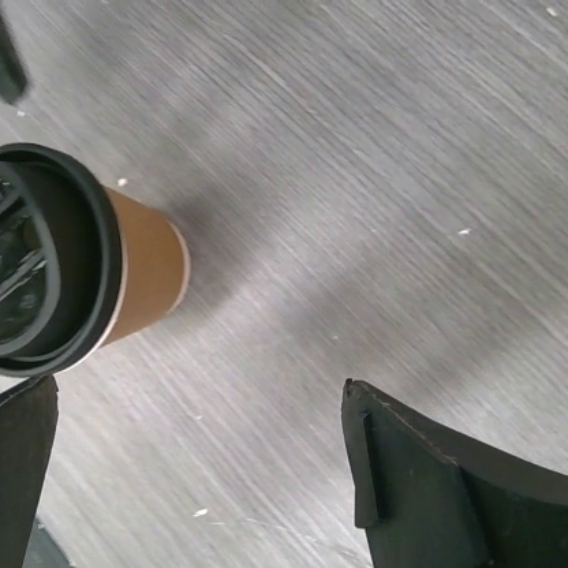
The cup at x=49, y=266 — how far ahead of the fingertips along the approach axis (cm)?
4.6 cm
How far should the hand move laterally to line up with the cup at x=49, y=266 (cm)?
left: 4.9 cm
